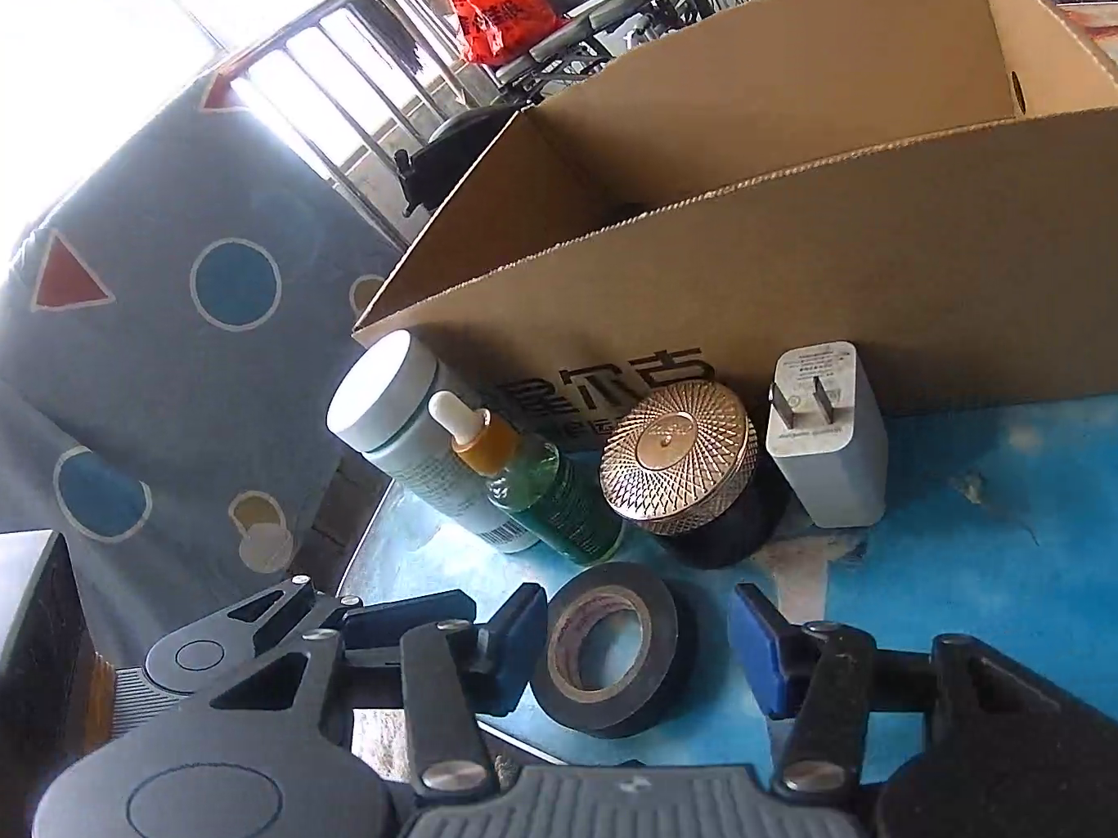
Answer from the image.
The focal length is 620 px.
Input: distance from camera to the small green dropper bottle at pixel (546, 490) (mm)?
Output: 231 millimetres
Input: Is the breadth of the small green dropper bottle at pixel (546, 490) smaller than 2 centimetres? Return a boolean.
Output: false
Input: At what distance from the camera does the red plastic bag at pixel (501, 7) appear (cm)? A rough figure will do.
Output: 113 centimetres
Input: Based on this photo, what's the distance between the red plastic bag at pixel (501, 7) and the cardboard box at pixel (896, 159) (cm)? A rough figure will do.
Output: 145 centimetres
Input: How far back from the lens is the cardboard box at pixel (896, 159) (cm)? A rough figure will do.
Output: 13 centimetres
